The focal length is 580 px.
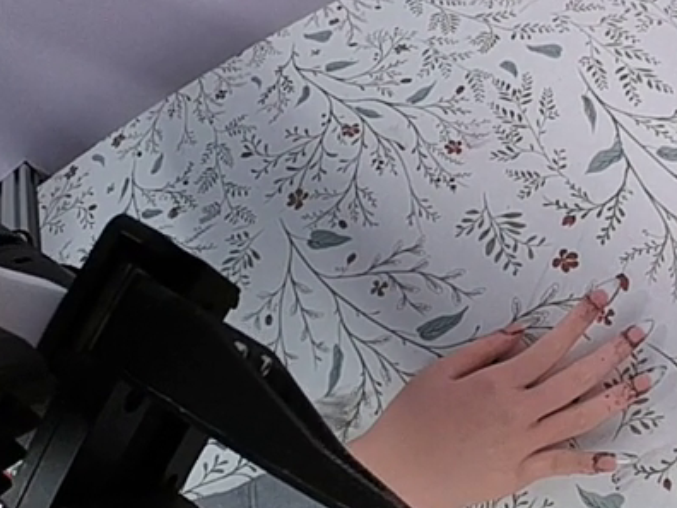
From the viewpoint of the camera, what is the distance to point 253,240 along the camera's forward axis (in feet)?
1.453

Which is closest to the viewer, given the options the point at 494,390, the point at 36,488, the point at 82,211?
the point at 36,488

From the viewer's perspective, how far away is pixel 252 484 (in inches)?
11.56

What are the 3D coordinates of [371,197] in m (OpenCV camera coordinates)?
(0.025, -0.042, 0.429)

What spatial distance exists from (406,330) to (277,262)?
11.4 centimetres

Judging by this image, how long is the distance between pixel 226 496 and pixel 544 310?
0.216m

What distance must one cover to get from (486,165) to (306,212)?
13.8cm

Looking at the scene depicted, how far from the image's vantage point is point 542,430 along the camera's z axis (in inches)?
11.12

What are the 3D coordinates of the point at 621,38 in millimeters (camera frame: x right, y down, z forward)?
(242, -189, 441)

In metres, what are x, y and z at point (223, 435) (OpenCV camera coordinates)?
(-0.026, 0.040, 0.124)

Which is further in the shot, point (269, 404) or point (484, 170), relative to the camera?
point (484, 170)

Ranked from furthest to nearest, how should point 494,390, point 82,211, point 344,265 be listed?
point 82,211
point 344,265
point 494,390

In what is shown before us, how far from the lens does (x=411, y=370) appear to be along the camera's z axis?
348 mm

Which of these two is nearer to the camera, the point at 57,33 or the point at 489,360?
the point at 489,360

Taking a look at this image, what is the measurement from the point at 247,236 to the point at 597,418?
0.285 metres

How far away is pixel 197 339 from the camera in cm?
12.9

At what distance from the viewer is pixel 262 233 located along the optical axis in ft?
1.458

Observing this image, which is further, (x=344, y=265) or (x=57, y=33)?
(x=57, y=33)

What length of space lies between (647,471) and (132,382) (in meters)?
0.274

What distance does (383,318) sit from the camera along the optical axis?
37.2 cm

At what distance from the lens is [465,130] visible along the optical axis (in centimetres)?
43.6

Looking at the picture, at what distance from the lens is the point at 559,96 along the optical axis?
426 millimetres

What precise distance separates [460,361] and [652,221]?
0.537 ft
